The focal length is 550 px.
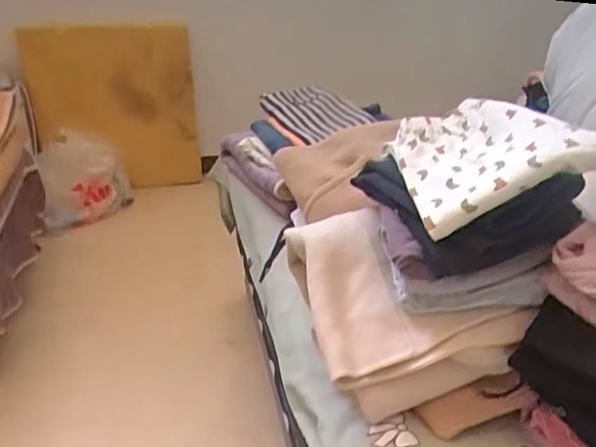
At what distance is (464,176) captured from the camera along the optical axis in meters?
0.601

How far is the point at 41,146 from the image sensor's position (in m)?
2.559

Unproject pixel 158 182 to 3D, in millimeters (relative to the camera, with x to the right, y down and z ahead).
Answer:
(-669, -197, 2682)

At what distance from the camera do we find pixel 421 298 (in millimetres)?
618

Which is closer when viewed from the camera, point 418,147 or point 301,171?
point 418,147

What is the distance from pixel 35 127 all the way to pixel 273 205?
201.5cm

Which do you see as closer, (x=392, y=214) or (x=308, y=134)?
(x=392, y=214)

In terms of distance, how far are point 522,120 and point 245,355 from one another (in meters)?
1.032

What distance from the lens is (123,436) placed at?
1.238 meters

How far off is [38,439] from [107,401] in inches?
6.34

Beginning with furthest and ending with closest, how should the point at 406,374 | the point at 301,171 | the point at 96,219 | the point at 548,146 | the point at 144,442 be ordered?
the point at 96,219 > the point at 144,442 > the point at 301,171 > the point at 406,374 > the point at 548,146

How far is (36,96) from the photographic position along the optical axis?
2.563 meters

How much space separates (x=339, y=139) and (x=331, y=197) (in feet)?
0.346

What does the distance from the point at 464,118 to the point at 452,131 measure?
27 millimetres

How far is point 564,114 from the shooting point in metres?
0.975

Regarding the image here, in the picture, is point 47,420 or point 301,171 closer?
point 301,171

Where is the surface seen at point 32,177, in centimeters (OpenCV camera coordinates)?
(-99.6, -17.4, 211.9)

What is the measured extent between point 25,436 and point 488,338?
1154 millimetres

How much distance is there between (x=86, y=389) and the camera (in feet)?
4.631

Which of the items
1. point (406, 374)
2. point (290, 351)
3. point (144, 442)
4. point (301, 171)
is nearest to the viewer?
point (406, 374)

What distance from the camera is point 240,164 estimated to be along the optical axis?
3.768 feet

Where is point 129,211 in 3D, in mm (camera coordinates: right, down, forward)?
(-659, -49, 2197)

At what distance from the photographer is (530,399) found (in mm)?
629
